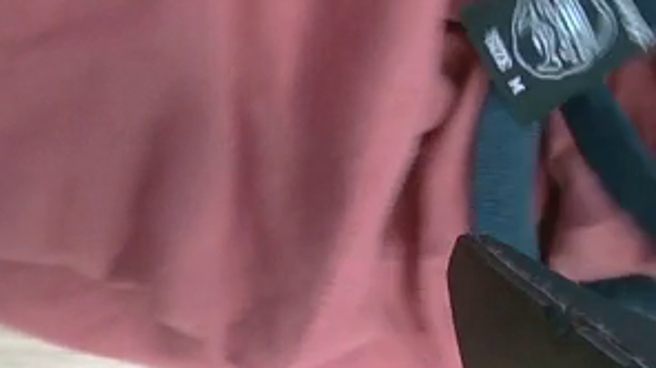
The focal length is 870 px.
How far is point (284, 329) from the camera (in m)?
0.20
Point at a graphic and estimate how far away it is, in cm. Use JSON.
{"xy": [564, 21], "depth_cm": 20.8}
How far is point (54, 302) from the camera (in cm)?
19.8
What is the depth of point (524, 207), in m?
0.22
